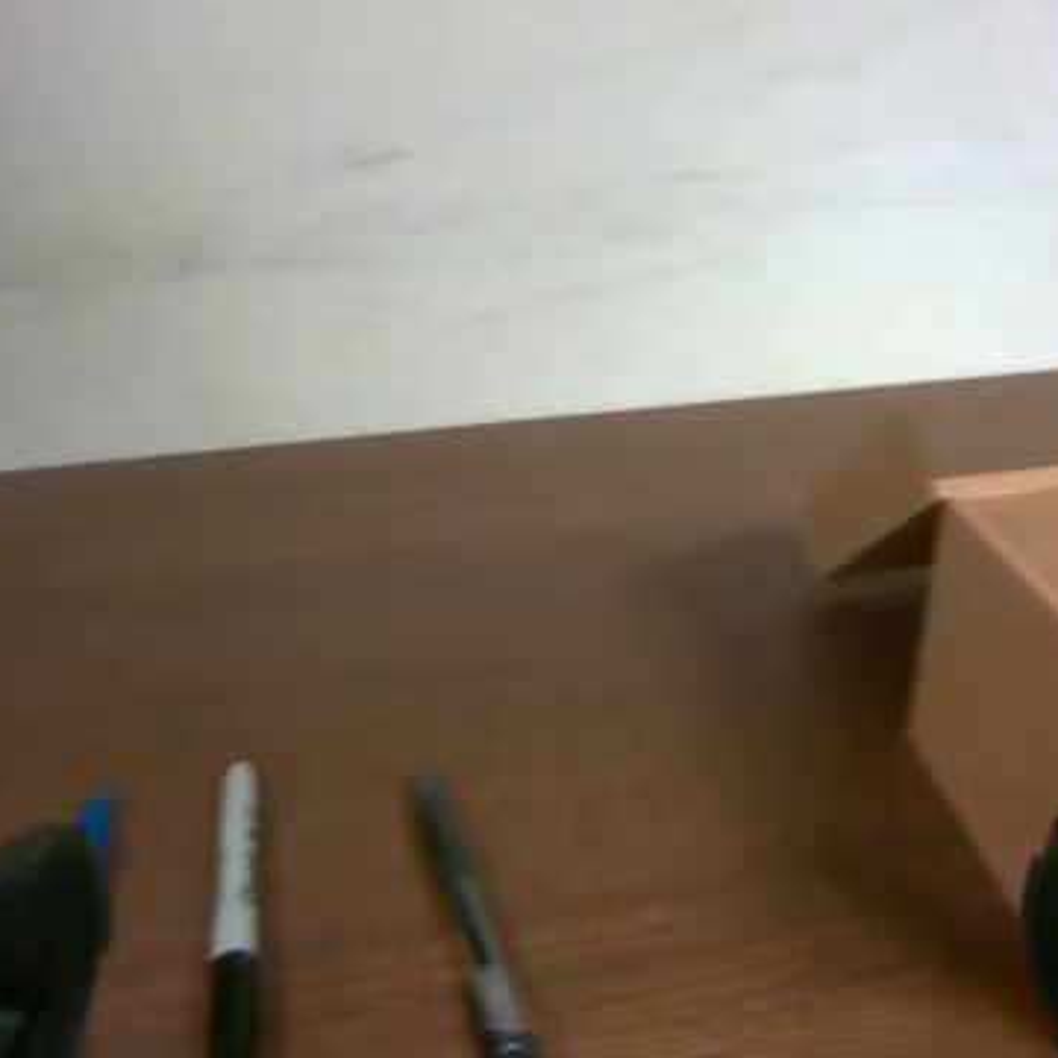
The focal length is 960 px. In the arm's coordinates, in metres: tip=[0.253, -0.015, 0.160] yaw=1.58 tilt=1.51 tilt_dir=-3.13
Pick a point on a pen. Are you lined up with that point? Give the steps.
Pen: at (445, 827)
Spot straight below the gripper: below the picture
Gap right in the picture ≈ -0.055 m
Gap up in the picture ≈ 0.164 m
Picture right, in the arm's axes = (cos(yaw), sin(yaw)) = (cos(1.58), sin(1.58)) = (-0.009, 1.000)
Picture up, in the arm's axes = (-sin(yaw), cos(yaw)) = (-1.000, -0.009)
Move = gap right × picture right + gap up × picture up = -0.055 × (-0.009, 1.000) + 0.164 × (-1.000, -0.009) = (-0.164, -0.056) m
Target = tip + move = (0.253, -0.015) + (-0.164, -0.056) = (0.089, -0.071) m
Length of the move = √((-0.164)² + (-0.056)²) = 0.173 m
Lined up (within 0.02 m)? 0.173 ≥ 0.02, so no
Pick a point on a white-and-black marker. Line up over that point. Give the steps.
White-and-black marker: at (236, 897)
Spot straight below the gripper: below the picture
Gap right in the picture ≈ -0.116 m
Gap up in the picture ≈ 0.133 m
Picture right, in the arm's axes = (cos(yaw), sin(yaw)) = (cos(1.58), sin(1.58)) = (-0.009, 1.000)
Picture up, in the arm's axes = (-sin(yaw), cos(yaw)) = (-1.000, -0.009)
Move = gap right × picture right + gap up × picture up = -0.116 × (-0.009, 1.000) + 0.133 × (-1.000, -0.009) = (-0.132, -0.117) m
Target = tip + move = (0.253, -0.015) + (-0.132, -0.117) = (0.121, -0.132) m
Length of the move = √((-0.132)² + (-0.117)²) = 0.176 m
Lined up before the move (within 0.02 m)? 0.176 ≥ 0.02, so no
